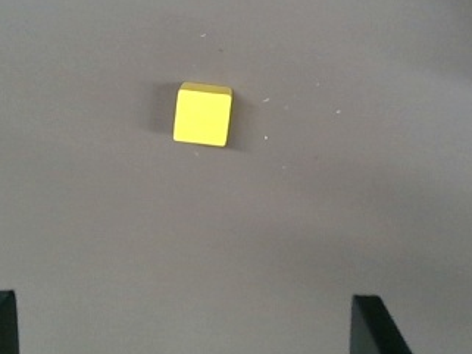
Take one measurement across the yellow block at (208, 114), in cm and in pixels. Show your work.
Physical size ≈ 5.4 cm
Opposite edges: (173, 111), (232, 117)
Size in the image = sqrt((232 - 173)^2 + (117 - 111)^2) = 59 px
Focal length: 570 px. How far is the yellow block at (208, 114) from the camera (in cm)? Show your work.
Depth = focal length * physical size / size in the image = 570 * 5.4 / 59 = 52.2 cm
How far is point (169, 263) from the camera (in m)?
0.606
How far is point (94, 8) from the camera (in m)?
0.557
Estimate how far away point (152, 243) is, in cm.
60.2
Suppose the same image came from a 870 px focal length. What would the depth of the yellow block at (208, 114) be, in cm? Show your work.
Depth = focal length * physical size / size in the image = 870 * 5.4 / 59 = 79.6 cm
